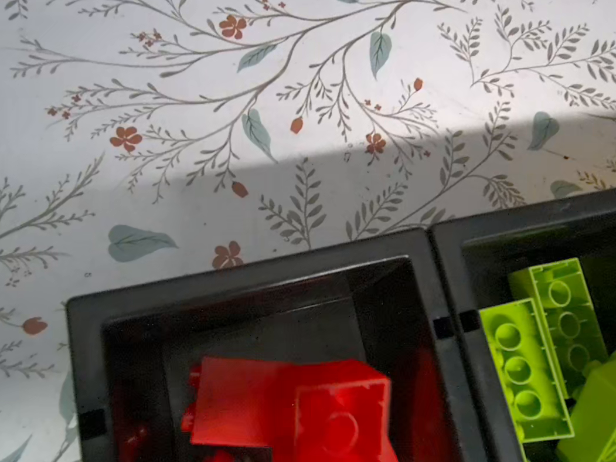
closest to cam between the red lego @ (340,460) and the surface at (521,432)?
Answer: red lego @ (340,460)
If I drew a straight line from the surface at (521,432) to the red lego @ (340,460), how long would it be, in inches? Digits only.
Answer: 3.8
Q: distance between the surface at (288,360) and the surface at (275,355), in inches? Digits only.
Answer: 0.3
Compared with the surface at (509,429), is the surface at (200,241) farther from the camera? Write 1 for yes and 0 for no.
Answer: 1
